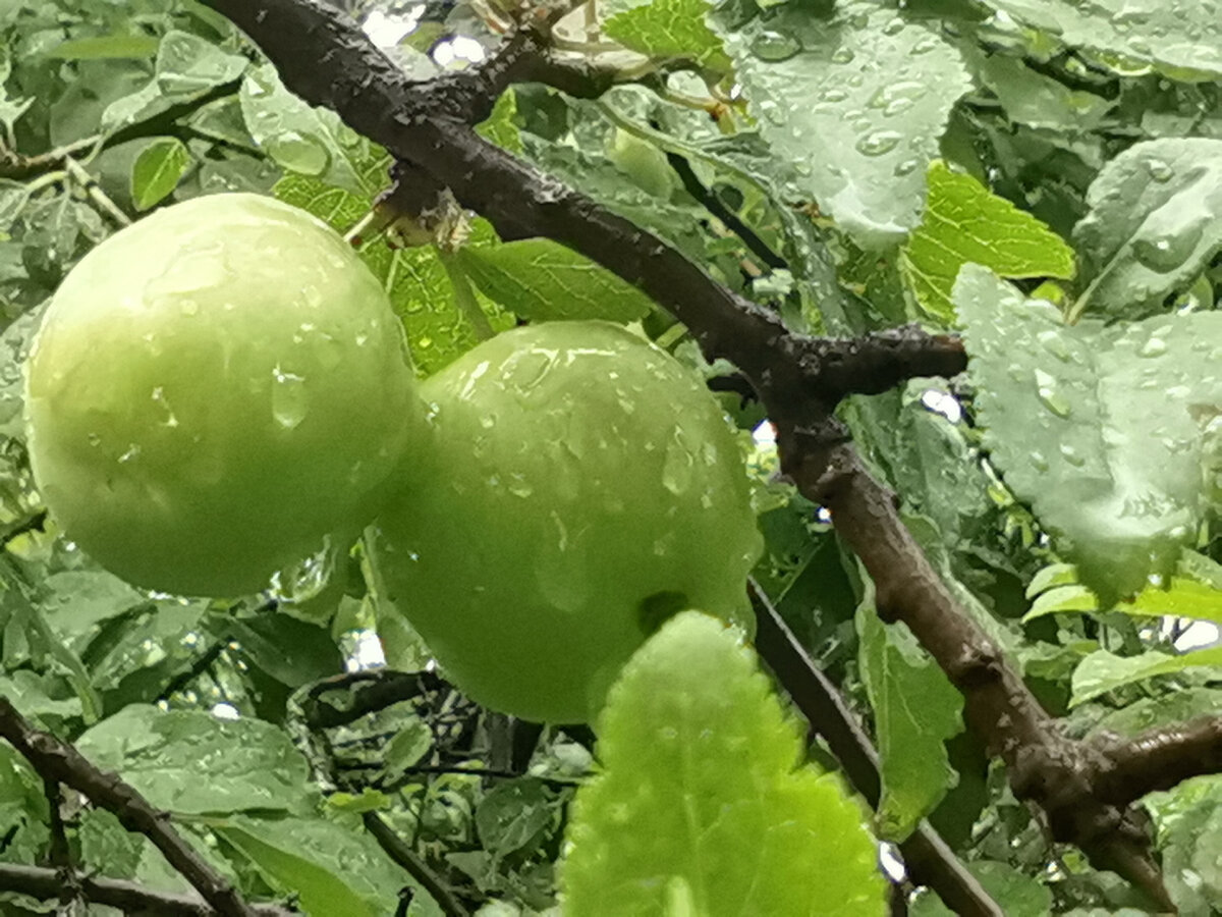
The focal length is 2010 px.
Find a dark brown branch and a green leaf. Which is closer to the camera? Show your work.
Dark brown branch: at (971, 661), depth ≈ 18.1 cm
Green leaf: at (908, 721), depth ≈ 20.7 cm
Compare the depths: 18.1 < 20.7
Answer: dark brown branch
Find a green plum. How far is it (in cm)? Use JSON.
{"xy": [216, 395], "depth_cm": 19.8}
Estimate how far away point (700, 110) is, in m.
0.27
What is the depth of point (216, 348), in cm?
19.9
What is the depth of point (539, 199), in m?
0.20
